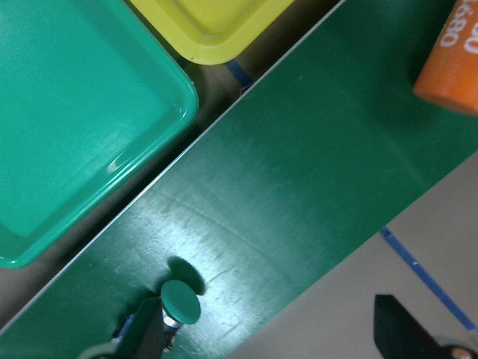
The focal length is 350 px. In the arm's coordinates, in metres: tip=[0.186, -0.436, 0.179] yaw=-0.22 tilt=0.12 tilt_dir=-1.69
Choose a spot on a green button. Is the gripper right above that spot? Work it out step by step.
Green button: pixel (181, 304)
Spot straight below the gripper: (254, 222)
Error right in the image: about -0.059 m
Error up in the image: about -0.063 m
Image right, in the arm's axes = (cos(yaw), sin(yaw)) = (cos(-0.22), sin(-0.22)) = (0.976, -0.218)
Image up, in the arm's axes = (-sin(yaw), cos(yaw)) = (0.218, 0.976)
Move = error right * image right + error up * image up = -0.059 * (0.976, -0.218) + (-0.063) * (0.218, 0.976) = (-0.071, -0.049) m
New position = tip + move = (0.186, -0.436) + (-0.071, -0.049) = (0.115, -0.485) m
Length of the move = sqrt((-0.071)^2 + (-0.049)^2) = 0.086 m
Lined up (within 0.02 m)? 0.086 >= 0.02, so no
